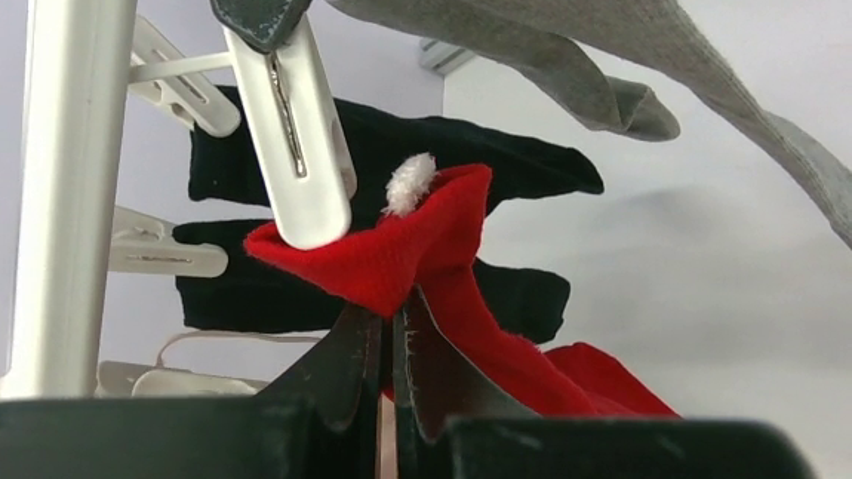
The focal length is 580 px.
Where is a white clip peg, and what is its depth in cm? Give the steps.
Pixel: (300, 146)
Opposite edges: (273, 54), (328, 242)
Apparent size = √((328 - 273)² + (242 - 54)²) = 196 px
Physical size ≈ 3.5 cm
Distance = focal length × physical size / apparent size = 580 × 3.5 / 196 = 10.4 cm
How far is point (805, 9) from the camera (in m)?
0.387
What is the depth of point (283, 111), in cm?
10.1
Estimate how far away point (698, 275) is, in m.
0.416
